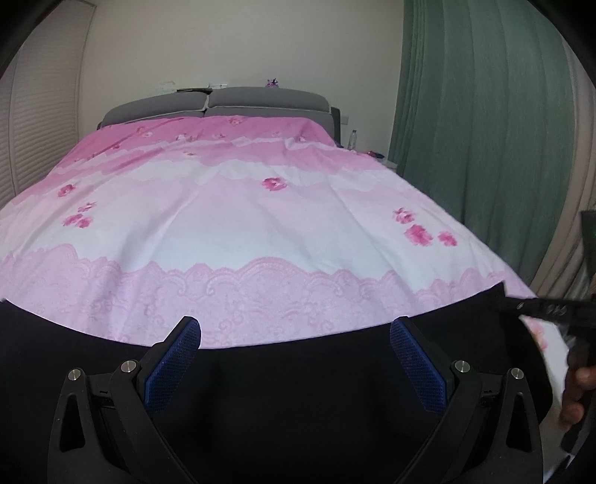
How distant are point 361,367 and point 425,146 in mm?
1681

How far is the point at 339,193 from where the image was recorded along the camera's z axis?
0.413 meters

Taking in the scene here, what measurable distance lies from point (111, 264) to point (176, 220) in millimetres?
114

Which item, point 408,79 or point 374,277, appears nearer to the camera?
point 374,277

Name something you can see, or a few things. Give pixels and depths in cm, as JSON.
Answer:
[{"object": "pink flowered bedcover", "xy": [261, 231], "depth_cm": 28.2}, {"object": "flat black pants", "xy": [298, 391], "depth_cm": 14.4}]

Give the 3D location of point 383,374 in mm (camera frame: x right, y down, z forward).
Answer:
(71, 99, 157)

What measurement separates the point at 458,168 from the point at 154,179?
1.530m

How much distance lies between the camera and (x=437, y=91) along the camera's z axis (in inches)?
41.81

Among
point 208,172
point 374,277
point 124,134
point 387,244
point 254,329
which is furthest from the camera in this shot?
point 124,134

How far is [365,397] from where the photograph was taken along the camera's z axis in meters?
0.142

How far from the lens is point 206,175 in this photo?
445 millimetres

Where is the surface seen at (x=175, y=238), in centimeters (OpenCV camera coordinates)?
(-14.7, -1.7, 25.2)

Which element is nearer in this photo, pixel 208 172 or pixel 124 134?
pixel 208 172

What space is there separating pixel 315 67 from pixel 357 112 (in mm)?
542

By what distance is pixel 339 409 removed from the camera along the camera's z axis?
13.4 cm

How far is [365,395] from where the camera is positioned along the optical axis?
14.3cm

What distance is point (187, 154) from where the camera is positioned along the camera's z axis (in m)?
0.563

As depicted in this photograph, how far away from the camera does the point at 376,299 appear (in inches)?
8.50
